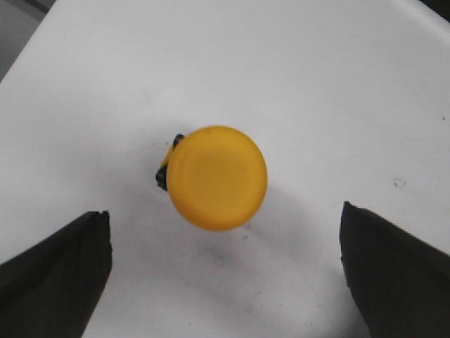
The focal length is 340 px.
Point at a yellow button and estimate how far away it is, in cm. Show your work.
Pixel: (219, 177)
Edge pixels: (191, 222), (239, 131)
Span in pixels = sqrt((239 - 191)^2 + (222 - 131)^2) = 103 px
Real span: about 3.9 cm
Distance = focal length * real span / span in pixels = 340 * 3.9 / 103 = 12.9 cm
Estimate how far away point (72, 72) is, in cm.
19.1
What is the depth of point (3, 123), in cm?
18.3
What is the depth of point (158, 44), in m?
0.202
